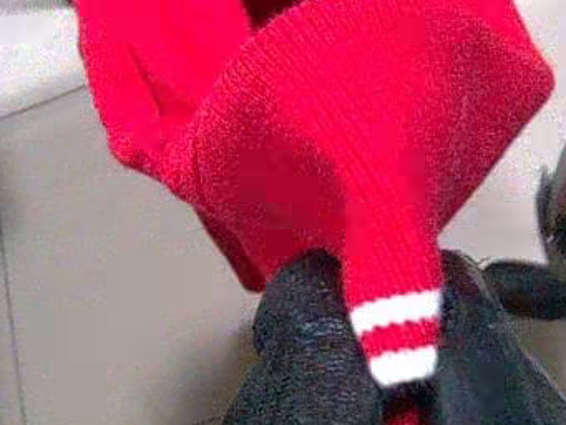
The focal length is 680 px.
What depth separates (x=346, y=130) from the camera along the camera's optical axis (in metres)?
0.070

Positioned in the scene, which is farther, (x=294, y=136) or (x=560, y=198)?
(x=560, y=198)

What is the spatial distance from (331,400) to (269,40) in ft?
0.130

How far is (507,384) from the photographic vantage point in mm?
61

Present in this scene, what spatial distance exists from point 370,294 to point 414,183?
0.012 m

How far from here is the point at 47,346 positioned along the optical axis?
0.930 metres

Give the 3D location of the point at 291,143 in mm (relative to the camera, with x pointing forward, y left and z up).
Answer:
(76, -1, 8)

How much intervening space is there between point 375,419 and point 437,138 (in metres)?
0.031

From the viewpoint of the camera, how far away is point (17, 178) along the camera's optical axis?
1032 millimetres

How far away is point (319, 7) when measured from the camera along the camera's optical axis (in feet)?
0.243

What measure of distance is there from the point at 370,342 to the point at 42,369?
0.939 m

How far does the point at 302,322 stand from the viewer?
6.8cm

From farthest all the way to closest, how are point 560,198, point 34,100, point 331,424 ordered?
1. point 34,100
2. point 560,198
3. point 331,424

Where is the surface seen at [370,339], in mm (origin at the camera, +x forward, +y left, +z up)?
(65, -9, -13)

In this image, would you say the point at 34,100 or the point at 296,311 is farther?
the point at 34,100

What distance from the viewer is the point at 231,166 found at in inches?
3.51

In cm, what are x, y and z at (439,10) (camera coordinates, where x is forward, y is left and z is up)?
(7.4, -1.7, 2.2)

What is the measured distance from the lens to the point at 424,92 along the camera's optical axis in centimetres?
7.3

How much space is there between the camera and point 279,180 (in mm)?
84

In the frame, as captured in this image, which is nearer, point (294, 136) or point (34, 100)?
point (294, 136)

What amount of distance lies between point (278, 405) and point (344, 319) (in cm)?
1.1

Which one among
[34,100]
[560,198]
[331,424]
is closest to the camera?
[331,424]
